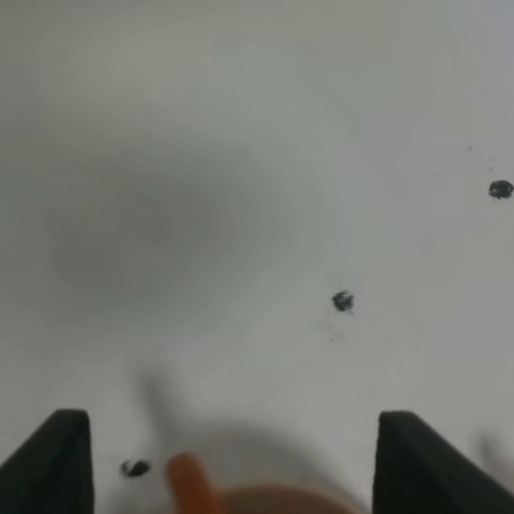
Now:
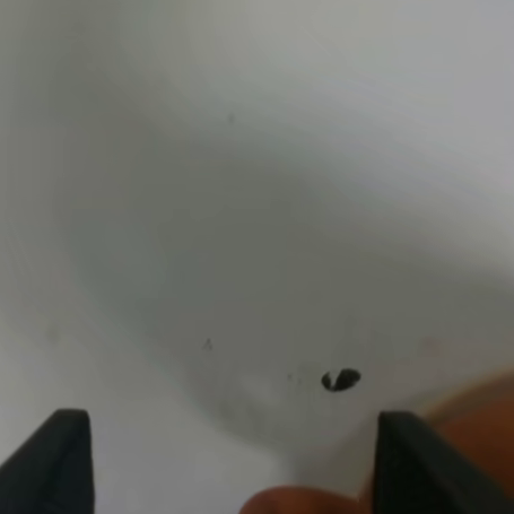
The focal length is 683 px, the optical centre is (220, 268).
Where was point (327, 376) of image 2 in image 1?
[128, 463]
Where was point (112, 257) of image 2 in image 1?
out of view
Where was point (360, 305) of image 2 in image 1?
[165, 413]
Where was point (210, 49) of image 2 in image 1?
[99, 205]
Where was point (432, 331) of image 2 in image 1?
[210, 441]
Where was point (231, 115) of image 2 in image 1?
[103, 254]
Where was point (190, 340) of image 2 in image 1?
[28, 416]
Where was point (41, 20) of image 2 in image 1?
out of view
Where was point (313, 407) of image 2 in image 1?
[112, 485]
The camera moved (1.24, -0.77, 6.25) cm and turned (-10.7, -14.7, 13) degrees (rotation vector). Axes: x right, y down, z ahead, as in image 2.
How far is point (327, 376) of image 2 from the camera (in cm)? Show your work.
Match in image 1: (128, 463)
Lens distortion: small
With the camera's turn undone = (128, 463) rotated by (10.7, 14.7, -13) degrees = (334, 327)
Disparity in y = 327 - 376 = -49 px
Pixels from centre = 327 - 268 = 59 px
Depth = (focal length * move down - pixels from centre * move ahead) / disparity = (683 * (-0.77) - 59 * 6.25) / (-49) = (-525.91 - 368.75) / (-49) = -894.66 / (-49) = 18.3 cm
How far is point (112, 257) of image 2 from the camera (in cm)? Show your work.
Match in image 1: out of view, so can't triangulate
Depth by eye ~ 18.5 cm
